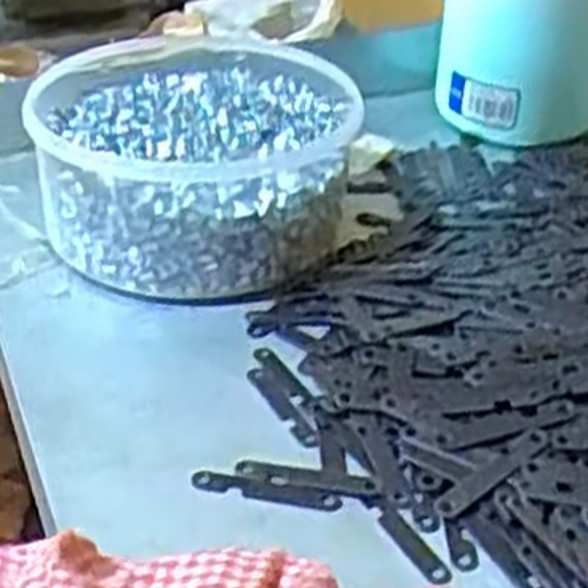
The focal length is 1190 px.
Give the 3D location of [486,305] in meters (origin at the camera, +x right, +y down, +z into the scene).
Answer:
(0.078, 0.005, 0.495)

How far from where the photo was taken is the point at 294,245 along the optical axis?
52.4 centimetres

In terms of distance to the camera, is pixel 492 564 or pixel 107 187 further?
pixel 107 187

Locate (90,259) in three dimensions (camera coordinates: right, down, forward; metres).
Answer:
(-0.090, -0.015, 0.523)

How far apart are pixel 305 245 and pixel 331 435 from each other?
0.379 ft

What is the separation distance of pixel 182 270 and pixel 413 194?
0.159m

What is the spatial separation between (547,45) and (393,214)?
125 millimetres

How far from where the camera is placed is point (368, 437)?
1.434 feet

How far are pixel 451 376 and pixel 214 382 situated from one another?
0.296ft

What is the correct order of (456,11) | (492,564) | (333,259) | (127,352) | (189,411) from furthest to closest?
1. (456,11)
2. (333,259)
3. (127,352)
4. (189,411)
5. (492,564)

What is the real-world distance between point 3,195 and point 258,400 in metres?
0.219

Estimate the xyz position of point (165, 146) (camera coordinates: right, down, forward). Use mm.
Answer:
(-58, -67, 541)

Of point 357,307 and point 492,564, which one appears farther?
point 357,307

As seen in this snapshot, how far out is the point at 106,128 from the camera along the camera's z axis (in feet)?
1.759

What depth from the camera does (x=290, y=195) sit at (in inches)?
20.16

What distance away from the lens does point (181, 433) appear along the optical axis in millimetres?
432

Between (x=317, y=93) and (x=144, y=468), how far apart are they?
0.226 meters

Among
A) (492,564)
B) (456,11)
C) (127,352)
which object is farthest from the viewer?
(456,11)

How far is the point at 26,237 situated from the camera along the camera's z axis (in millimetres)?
560

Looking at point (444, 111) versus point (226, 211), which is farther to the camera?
point (444, 111)

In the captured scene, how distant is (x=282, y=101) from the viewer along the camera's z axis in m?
0.565

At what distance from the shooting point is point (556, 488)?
0.406 metres

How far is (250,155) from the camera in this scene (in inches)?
20.89
